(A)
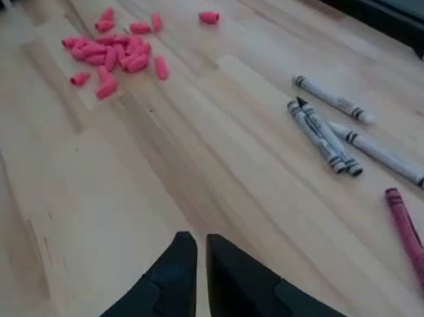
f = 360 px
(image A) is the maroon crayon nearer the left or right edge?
right
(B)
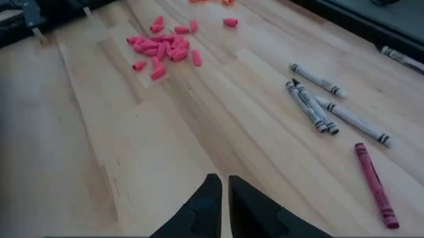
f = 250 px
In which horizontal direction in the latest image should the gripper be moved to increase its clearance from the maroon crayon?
left
